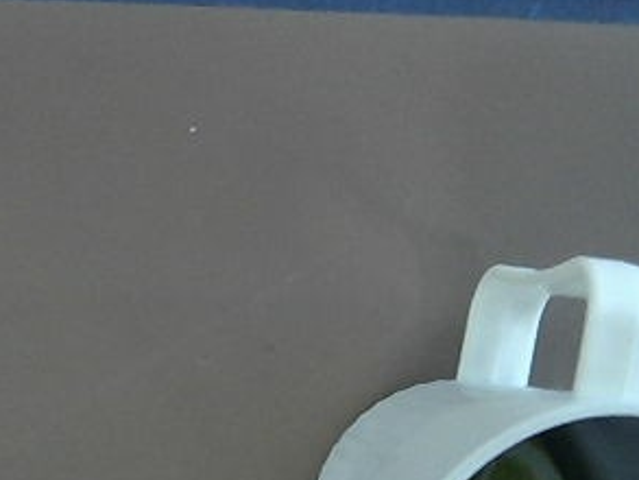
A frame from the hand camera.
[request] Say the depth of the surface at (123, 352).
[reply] ~26 centimetres
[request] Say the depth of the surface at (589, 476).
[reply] ~25 centimetres
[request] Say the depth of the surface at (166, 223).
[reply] ~26 centimetres
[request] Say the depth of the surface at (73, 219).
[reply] ~26 centimetres
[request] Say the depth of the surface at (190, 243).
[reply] ~26 centimetres
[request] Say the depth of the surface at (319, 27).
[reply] ~27 centimetres
